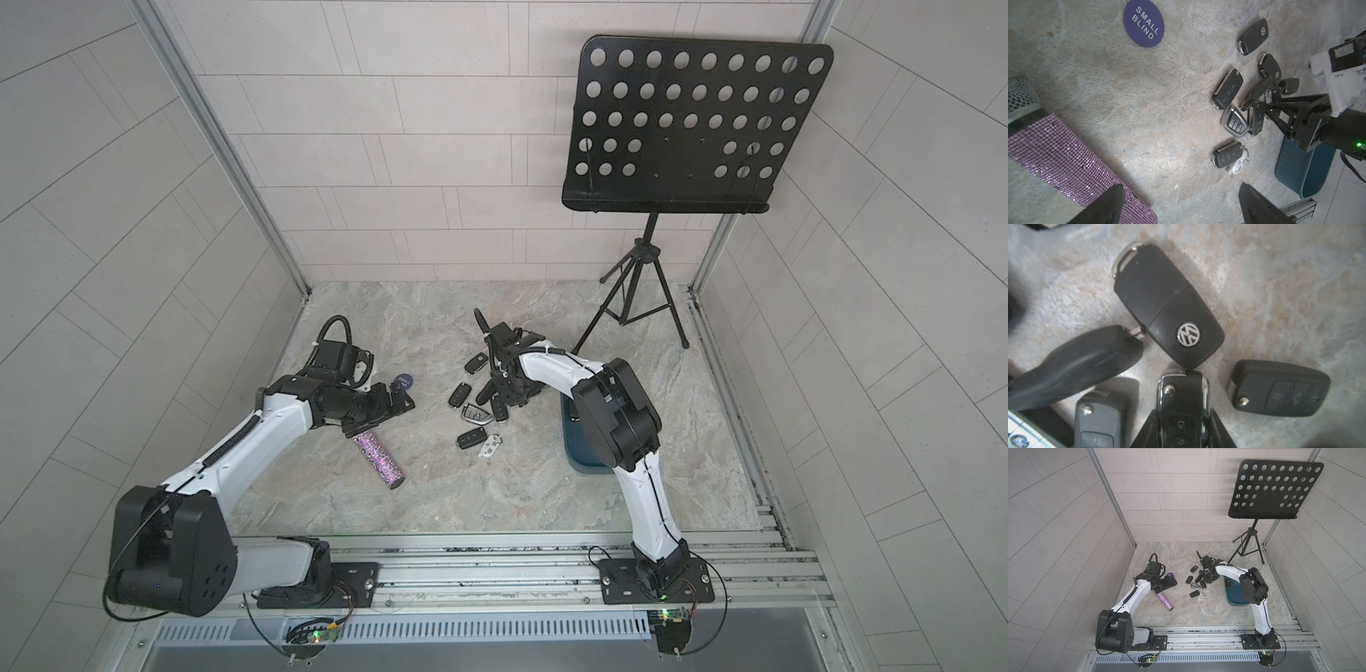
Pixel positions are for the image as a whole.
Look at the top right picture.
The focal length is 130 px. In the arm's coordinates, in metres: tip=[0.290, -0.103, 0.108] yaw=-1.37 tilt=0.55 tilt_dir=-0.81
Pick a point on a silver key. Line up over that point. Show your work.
Silver key: pixel (1234, 122)
Spot straight below the gripper: (1151, 142)
Error right in the picture ≈ 0.148 m
Error up in the picture ≈ 0.015 m
Picture right, in the arm's axes = (cos(yaw), sin(yaw)) = (cos(-1.37), sin(-1.37)) = (0.199, -0.980)
Picture up, in the arm's axes = (-sin(yaw), cos(yaw)) = (0.980, 0.199)
Move = error right * picture right + error up * picture up = 0.148 * (0.199, -0.980) + 0.015 * (0.980, 0.199) = (0.044, -0.142) m
Target = tip + move = (0.290, -0.103) + (0.044, -0.142) = (0.334, -0.245) m
Length of the move = sqrt(0.044^2 + (-0.142)^2) = 0.149 m
Already lined up (within 0.02 m)? 0.149 >= 0.02, so no
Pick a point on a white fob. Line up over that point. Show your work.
White fob: pixel (1238, 162)
Spot straight below the gripper: (1151, 142)
Error right in the picture ≈ 0.173 m
Error up in the picture ≈ -0.068 m
Picture right, in the arm's axes = (cos(yaw), sin(yaw)) = (cos(-1.37), sin(-1.37)) = (0.199, -0.980)
Picture up, in the arm's axes = (-sin(yaw), cos(yaw)) = (0.980, 0.199)
Move = error right * picture right + error up * picture up = 0.173 * (0.199, -0.980) + (-0.068) * (0.980, 0.199) = (-0.032, -0.183) m
Target = tip + move = (0.290, -0.103) + (-0.032, -0.183) = (0.258, -0.286) m
Length of the move = sqrt((-0.032)^2 + (-0.183)^2) = 0.186 m
Already lined up (within 0.02 m)? 0.186 >= 0.02, so no
